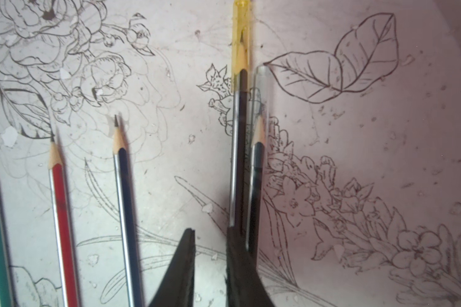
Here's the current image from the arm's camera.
What is the remaining forward travel for the fingers to reach the long red pencil at x=57, y=168, in cm?
3.5 cm

If the end effector should aim straight at the dark pencil at x=120, y=153, what in-plane move is needed, in cm?
5.0 cm to the left / 2.2 cm up

Estimate the vertical offset, in the end effector's frame, from the end-effector axis to the long red pencil at x=57, y=168. (Unit: cm)
1.1 cm up

In gripper-forward terms, how far away is the dark pencil at x=120, y=153 from the tips, in cm?
3.4 cm

Which way must you shift to be aligned with the long red pencil at x=57, y=168: left or right?
Left

